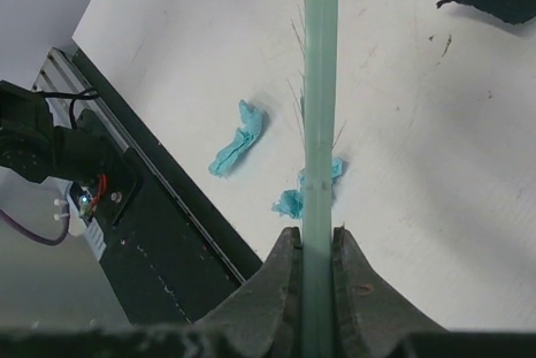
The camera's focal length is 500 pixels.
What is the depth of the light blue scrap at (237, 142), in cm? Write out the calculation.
True span: about 7.1 cm
Edge pixels: (222, 176), (254, 108)
Span in pixels = sqrt((254 - 222)^2 + (176 - 108)^2) = 75 px
Depth = focal length * true span / span in pixels = 500 * 7.1 / 75 = 47.3 cm
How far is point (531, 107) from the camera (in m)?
0.326
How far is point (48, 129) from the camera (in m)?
0.562
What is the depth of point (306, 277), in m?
0.112
